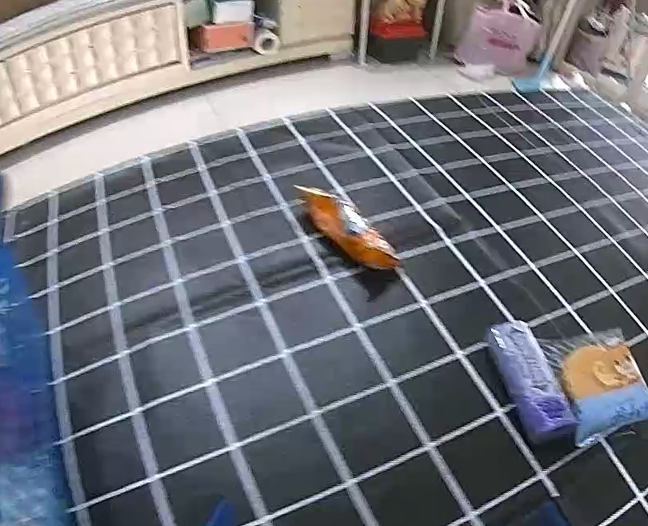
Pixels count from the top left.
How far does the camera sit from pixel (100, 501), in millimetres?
239 mm
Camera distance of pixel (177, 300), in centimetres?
34.4 cm
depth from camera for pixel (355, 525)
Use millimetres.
230 mm
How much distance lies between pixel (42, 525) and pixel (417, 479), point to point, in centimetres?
20.1 cm
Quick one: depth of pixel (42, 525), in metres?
0.178 m
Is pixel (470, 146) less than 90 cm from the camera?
Yes
